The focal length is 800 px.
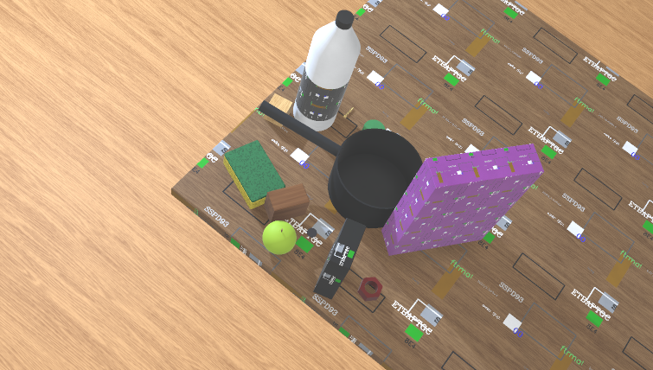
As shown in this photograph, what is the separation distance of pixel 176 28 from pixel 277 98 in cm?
122.7

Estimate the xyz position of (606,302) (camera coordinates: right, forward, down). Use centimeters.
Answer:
(55.0, 155.8, 23.0)

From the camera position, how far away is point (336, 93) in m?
1.50

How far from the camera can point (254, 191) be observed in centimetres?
148.3

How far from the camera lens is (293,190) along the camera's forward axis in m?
1.47

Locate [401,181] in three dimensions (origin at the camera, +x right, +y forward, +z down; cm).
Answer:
(15.0, 159.0, -0.8)

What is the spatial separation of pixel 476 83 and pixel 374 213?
0.45 metres

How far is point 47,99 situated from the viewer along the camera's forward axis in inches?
97.51

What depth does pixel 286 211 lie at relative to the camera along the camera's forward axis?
1.47 metres

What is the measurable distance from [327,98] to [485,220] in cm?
37.1

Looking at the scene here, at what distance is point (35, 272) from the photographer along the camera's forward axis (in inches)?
87.83

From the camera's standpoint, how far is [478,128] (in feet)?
5.53

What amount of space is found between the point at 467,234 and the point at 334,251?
1.052 feet

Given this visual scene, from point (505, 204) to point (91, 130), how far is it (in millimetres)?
1490

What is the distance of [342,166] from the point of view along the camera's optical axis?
5.183ft

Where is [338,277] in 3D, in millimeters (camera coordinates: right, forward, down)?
(21, 1358, 157)

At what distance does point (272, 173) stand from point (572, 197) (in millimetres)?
631

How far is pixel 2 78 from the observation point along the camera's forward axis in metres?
2.48
